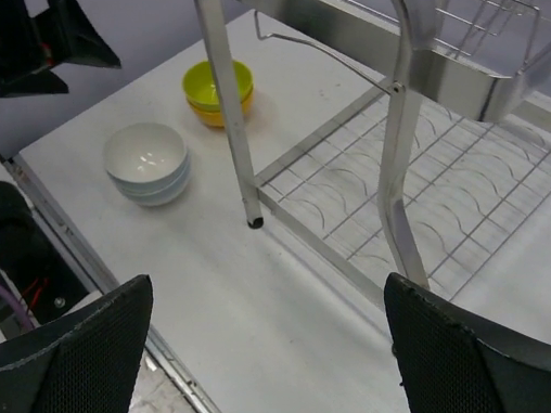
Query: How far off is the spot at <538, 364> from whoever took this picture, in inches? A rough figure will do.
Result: Around 3 inches.
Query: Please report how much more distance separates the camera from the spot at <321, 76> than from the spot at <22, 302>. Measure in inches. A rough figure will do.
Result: Something like 9 inches.
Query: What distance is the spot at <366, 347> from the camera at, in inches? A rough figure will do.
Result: It's about 20 inches away.
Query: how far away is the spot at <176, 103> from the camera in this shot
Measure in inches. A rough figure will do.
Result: Somewhere near 31 inches.
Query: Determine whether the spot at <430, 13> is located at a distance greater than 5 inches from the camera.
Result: yes
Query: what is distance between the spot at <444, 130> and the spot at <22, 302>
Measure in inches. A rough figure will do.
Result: Close to 25 inches.
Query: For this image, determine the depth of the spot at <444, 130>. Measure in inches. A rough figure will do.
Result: Roughly 24 inches from the viewpoint.
